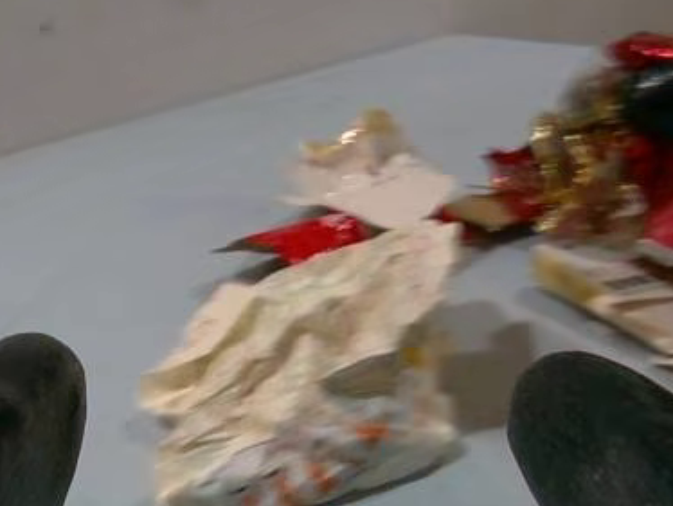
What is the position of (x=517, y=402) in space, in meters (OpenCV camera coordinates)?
(0.026, 0.021, 0.106)

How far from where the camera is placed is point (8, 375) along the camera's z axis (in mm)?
80

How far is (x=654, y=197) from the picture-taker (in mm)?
239

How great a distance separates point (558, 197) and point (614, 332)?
0.076 metres

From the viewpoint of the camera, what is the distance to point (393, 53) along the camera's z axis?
946mm

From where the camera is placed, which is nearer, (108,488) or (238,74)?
(108,488)

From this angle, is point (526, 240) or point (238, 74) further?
point (238, 74)

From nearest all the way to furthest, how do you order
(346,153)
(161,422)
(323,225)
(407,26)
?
(161,422)
(323,225)
(346,153)
(407,26)

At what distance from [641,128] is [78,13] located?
0.746 metres

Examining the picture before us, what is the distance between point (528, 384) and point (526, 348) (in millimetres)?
201

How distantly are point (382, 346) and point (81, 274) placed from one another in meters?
0.253

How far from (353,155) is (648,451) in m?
0.356

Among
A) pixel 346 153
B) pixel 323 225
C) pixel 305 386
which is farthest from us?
pixel 346 153

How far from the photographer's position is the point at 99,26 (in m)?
0.840

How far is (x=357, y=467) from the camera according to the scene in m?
0.223

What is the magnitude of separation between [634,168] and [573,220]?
0.93 inches

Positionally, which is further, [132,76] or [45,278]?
[132,76]

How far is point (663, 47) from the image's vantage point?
24.4 centimetres

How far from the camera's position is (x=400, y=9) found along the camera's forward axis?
974 millimetres

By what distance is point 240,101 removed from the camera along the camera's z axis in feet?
2.817

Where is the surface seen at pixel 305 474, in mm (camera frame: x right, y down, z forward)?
(-10, 68, 220)

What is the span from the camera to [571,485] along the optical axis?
91 millimetres

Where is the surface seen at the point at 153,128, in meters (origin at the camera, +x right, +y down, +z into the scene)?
(-0.208, -0.140, 0.824)
